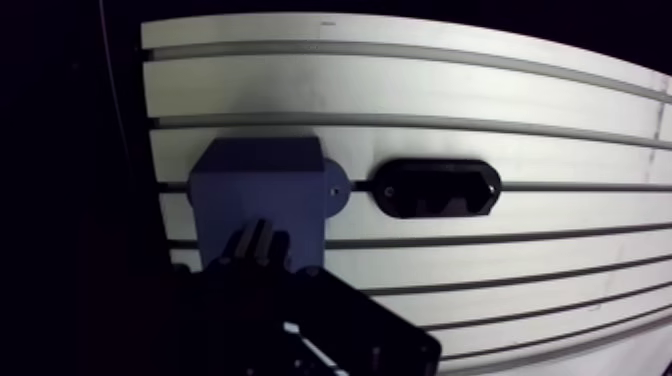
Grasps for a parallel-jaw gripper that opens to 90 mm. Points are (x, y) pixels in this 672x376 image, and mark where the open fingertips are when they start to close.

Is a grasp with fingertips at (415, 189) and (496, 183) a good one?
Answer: No

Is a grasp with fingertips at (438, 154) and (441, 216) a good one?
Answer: Yes

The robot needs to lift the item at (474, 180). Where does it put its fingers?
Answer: [[434, 220], [441, 150]]

